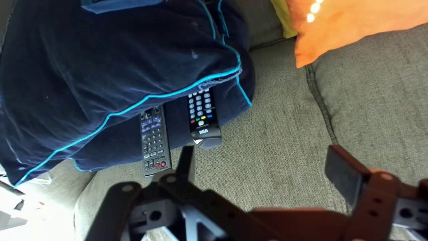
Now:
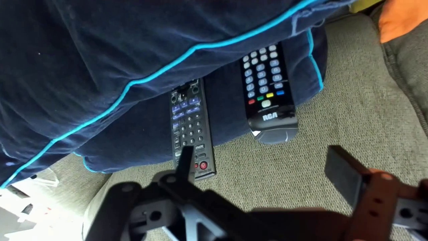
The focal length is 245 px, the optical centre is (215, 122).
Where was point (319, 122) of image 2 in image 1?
[254, 127]
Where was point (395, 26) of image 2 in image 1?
[303, 57]
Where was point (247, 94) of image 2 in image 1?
[190, 115]
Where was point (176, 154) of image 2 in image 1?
[145, 157]
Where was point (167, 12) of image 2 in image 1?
[129, 80]
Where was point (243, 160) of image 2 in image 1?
[200, 157]
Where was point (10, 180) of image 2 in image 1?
[22, 180]
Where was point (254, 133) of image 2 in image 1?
[196, 141]
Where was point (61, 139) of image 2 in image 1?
[62, 150]
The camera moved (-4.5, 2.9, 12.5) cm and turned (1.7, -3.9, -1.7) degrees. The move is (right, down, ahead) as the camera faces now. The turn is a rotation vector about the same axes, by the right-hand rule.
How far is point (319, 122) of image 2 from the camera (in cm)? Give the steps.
Match in image 1: (254, 127)
Lens distortion: small
Corrected for the turn = (254, 127) rotated by (-1.7, 3.9, 1.7) degrees = (271, 136)
Shift in x = 271 - 319 = -48 px
Pixels from centre = 271 - 215 = 56 px
Depth = (focal length * move right - pixels from centre * move ahead) / shift = (245 * (-4.5) - 56 * 12.5) / (-48) = (-1102.5 - 700) / (-48) = -1802.5 / (-48) = 37.6 cm
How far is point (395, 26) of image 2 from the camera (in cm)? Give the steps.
Match in image 1: (303, 57)
Lens distortion: small
Corrected for the turn = (303, 57) rotated by (-1.7, 3.9, 1.7) degrees = (323, 66)
Shift in x = 323 - 395 = -72 px
Pixels from centre = 323 - 215 = 108 px
Depth = (focal length * move right - pixels from centre * move ahead) / shift = (245 * (-4.5) - 108 * 12.5) / (-72) = (-1102.5 - 1350) / (-72) = -2452.5 / (-72) = 34.1 cm
